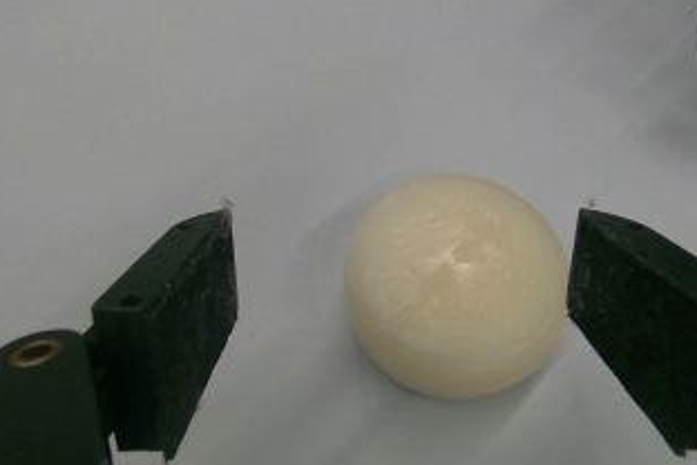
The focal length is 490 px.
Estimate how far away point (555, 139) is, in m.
0.207
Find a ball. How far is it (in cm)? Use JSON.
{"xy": [456, 285], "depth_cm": 13.4}
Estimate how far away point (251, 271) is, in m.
0.175
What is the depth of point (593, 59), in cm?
23.3
